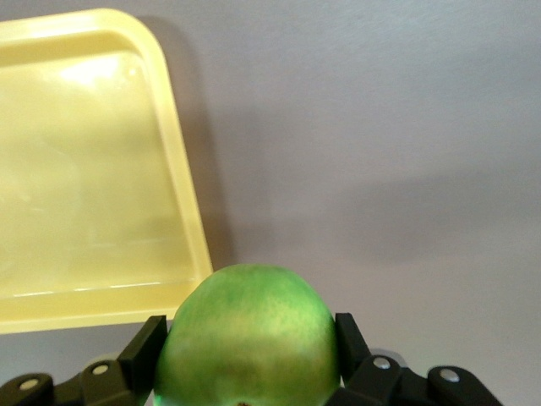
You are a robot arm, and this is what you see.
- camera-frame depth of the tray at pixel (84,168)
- 0.284 metres
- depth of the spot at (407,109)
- 0.264 metres
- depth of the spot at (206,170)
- 0.287 metres
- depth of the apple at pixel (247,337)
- 0.115 metres
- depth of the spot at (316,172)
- 0.286 metres
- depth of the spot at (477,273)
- 0.325 metres
